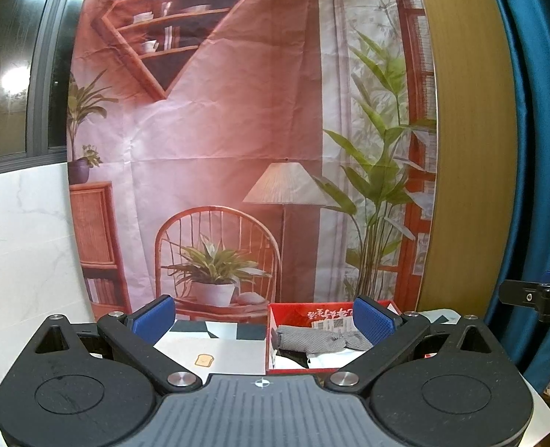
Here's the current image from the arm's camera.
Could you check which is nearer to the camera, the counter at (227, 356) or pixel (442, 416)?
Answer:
pixel (442, 416)
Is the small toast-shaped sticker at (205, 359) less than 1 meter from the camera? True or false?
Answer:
true
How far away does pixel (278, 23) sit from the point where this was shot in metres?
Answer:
0.631
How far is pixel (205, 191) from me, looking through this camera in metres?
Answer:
0.759
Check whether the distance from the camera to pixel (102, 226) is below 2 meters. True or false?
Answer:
true
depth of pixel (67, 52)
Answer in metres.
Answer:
0.752
